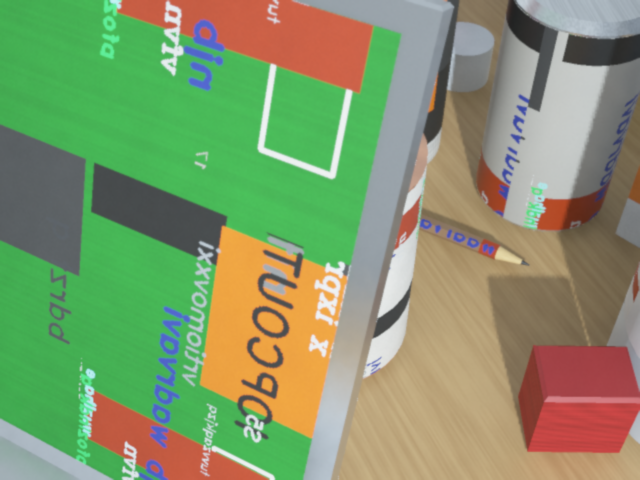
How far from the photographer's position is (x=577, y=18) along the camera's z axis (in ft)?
1.221

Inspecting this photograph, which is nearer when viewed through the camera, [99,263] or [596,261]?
[99,263]

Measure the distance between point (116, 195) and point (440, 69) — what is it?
0.709 ft

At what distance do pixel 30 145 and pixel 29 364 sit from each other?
0.287 feet

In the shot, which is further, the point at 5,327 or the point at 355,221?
the point at 5,327

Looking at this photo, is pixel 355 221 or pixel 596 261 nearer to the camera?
pixel 355 221

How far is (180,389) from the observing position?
0.305m

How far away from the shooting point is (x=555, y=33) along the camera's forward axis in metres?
0.376

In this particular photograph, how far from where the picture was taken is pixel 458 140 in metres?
0.507

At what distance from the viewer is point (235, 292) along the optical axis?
0.279 m

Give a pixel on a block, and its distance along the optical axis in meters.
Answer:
(578, 399), 0.344 meters

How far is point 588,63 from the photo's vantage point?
38.1 cm

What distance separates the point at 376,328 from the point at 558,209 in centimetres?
12.8

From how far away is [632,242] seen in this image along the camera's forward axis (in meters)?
0.452

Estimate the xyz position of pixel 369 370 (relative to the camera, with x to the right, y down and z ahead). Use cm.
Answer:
(2.1, 5.6, 38.8)

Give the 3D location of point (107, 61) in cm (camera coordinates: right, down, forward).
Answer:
(-6.3, -5.3, 26.9)

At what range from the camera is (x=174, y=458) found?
319mm

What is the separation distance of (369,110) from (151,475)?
16.6 centimetres
